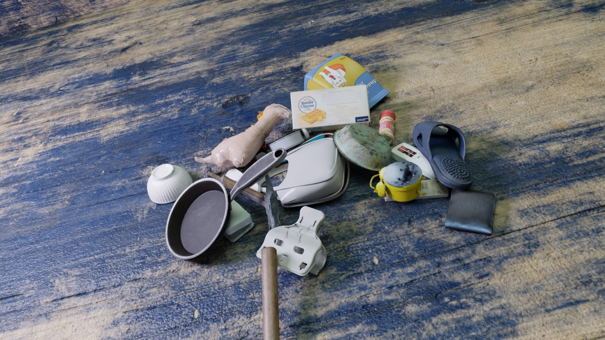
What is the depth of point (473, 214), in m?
0.868
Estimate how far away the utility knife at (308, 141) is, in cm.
115.5
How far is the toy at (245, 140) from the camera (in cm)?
116.5
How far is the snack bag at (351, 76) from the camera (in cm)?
127.5
